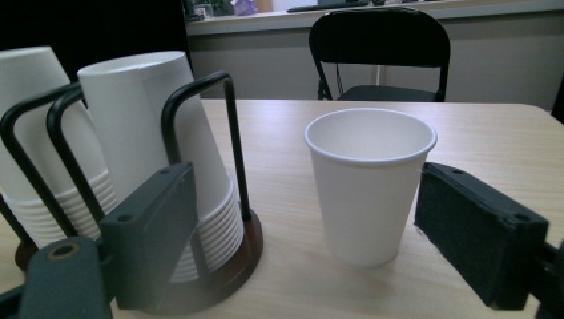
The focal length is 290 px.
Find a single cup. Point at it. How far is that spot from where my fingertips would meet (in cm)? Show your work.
Where the fingertips would meet: pixel (304, 176), depth ≈ 11.2 cm
Single cup: pixel (367, 185), depth ≈ 15.4 cm
Forward = object depth - fingertip depth = 15.4 - 11.2 = 4.2 cm
Right of the fingertips ≈ 3.7 cm
Down from the fingertips ≈ 0.7 cm
Straight-line distance = √(forward² + right² + down²) = √(4.2² + 3.7² + 0.7²) = 5.6 cm
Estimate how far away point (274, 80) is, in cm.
164.1
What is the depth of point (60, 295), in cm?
4.7
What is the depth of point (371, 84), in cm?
147.9
